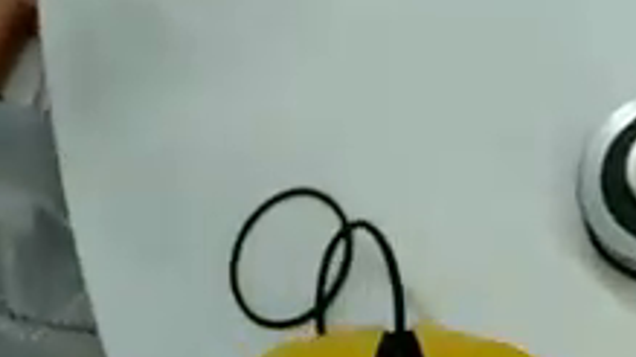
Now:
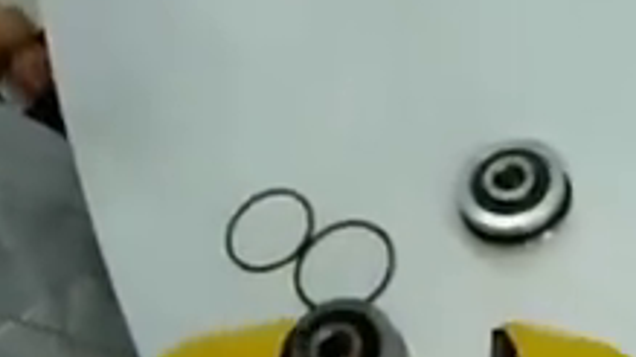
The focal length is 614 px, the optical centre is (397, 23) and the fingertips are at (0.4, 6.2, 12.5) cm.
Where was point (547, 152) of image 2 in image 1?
out of view
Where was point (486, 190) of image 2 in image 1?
[632, 188]
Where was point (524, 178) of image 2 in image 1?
out of view
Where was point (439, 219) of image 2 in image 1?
[554, 235]
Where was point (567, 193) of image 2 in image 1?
out of view
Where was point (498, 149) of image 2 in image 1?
out of view
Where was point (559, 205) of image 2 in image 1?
out of view
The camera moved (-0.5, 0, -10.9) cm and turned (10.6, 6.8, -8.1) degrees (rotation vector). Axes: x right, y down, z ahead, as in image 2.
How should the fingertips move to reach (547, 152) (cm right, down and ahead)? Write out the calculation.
Same point in image 1: out of view, so can't triangulate
Depth ≈ 22.6 cm
Right of the camera ≈ 5.7 cm
Down from the camera ≈ 4.9 cm
From the fingertips = (right, down, depth) - fingertips = (5.7, 4.9, 22.6) - (0.4, 6.2, 12.5) = (5.3, -1.3, 10.1) cm
Between the fingers? no
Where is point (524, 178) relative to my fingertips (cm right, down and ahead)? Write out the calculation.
Same point in image 1: out of view, so can't triangulate
Depth ≈ 22.2 cm
Right of the camera ≈ 4.8 cm
Down from the camera ≈ 5.8 cm
From the fingertips = (right, down, depth) - fingertips = (4.8, 5.8, 22.2) - (0.4, 6.2, 12.5) = (4.4, -0.4, 9.7) cm
Between the fingers? no
